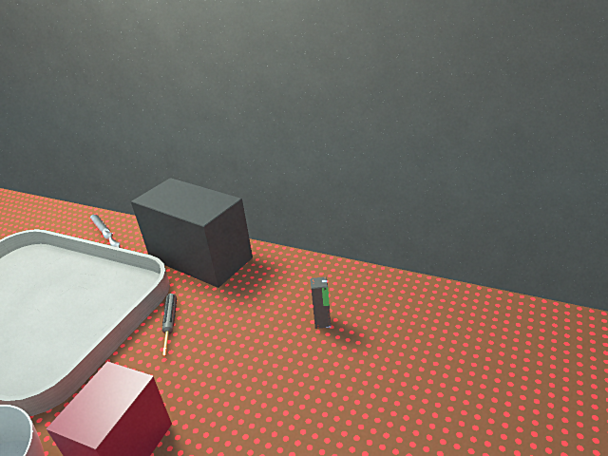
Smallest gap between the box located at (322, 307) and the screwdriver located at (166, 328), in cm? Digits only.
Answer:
15.1
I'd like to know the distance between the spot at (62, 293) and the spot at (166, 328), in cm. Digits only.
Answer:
16.9
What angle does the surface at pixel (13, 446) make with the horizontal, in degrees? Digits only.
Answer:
1
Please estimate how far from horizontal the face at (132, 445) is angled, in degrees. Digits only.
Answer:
90
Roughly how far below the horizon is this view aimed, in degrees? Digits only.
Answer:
34
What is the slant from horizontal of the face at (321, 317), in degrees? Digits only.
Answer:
90
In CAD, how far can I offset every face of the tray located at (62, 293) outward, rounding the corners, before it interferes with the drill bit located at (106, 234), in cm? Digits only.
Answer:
0.4
